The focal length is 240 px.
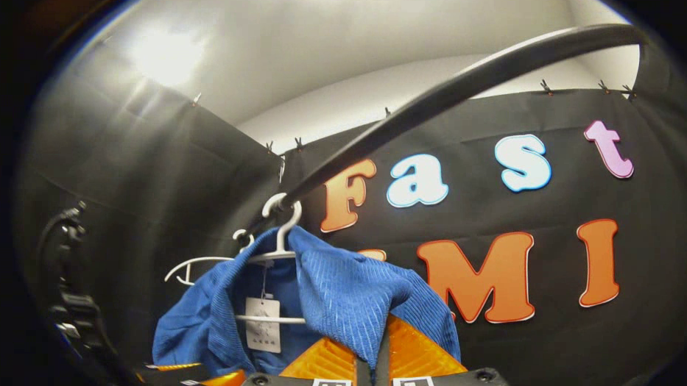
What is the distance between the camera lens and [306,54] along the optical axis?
1.611 m

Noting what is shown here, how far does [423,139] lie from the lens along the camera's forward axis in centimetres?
91.2

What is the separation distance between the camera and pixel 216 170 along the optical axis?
1.073m

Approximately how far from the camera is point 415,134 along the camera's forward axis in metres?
0.948

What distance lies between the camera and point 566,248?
428mm

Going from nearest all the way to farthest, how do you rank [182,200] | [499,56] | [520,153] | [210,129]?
[499,56], [520,153], [182,200], [210,129]

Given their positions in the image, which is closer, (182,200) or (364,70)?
(182,200)

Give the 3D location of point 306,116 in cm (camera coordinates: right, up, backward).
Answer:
(-31.5, 72.2, -185.3)

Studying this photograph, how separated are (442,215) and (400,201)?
178 millimetres

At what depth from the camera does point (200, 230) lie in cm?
93.4

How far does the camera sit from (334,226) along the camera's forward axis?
1015 millimetres

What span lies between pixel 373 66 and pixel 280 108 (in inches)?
39.89

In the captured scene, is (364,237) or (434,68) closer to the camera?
(364,237)

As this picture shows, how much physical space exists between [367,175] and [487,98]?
2.205 feet

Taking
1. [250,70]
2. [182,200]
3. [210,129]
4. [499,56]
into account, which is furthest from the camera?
[250,70]

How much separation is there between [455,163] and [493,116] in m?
0.294

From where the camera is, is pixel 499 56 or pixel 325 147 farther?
pixel 325 147

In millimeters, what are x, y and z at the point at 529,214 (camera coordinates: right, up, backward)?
(557, -60, -545)

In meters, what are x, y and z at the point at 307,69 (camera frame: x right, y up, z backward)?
(-0.340, 1.226, -1.782)

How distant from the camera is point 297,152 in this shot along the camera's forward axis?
142.4cm

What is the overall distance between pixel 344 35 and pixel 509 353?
2206mm

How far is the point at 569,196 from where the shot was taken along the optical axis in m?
0.469

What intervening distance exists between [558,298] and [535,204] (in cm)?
34.3
